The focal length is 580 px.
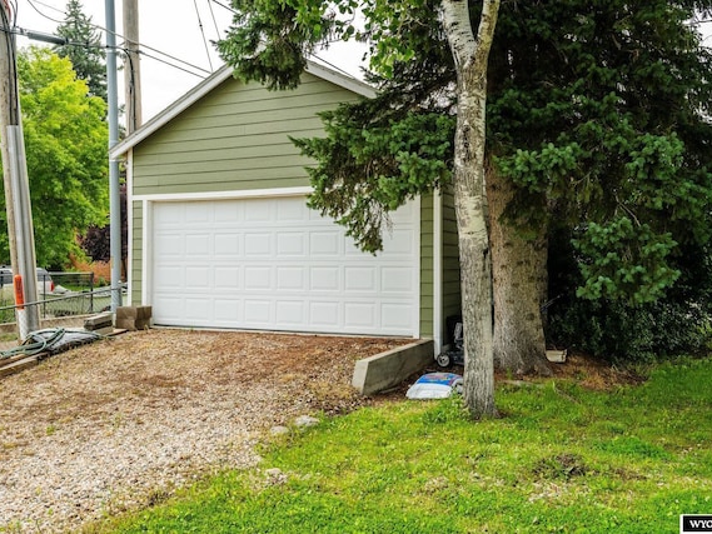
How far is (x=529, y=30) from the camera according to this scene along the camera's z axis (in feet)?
17.4

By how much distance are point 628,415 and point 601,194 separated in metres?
1.90

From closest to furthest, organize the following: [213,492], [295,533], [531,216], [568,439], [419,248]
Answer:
[295,533]
[213,492]
[568,439]
[531,216]
[419,248]

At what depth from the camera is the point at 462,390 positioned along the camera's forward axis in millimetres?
5284

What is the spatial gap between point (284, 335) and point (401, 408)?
332 cm

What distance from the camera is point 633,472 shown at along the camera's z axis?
3.51 meters

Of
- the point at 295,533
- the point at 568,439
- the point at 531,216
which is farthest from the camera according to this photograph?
the point at 531,216

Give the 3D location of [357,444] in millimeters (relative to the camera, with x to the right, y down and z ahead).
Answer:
(10, 1302, 4231)

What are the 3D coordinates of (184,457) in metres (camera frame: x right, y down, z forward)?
(-1.21, 1.34, 4.09)

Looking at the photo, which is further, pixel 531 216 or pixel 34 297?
pixel 34 297

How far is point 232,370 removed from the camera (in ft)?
21.7

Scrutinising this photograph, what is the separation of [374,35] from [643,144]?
258cm

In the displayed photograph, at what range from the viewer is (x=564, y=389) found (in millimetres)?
5674

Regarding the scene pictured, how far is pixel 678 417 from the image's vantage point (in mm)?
4841

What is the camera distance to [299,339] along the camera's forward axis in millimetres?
7851

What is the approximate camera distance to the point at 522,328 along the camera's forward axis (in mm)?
6311

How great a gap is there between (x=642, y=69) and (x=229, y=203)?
591 centimetres

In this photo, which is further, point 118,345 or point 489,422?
point 118,345

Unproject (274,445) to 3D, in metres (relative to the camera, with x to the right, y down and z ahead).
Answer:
(-0.60, 1.32, 4.27)

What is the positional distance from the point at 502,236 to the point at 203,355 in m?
3.93

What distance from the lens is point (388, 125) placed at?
571 centimetres

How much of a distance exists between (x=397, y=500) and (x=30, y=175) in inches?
648

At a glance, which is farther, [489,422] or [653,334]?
[653,334]
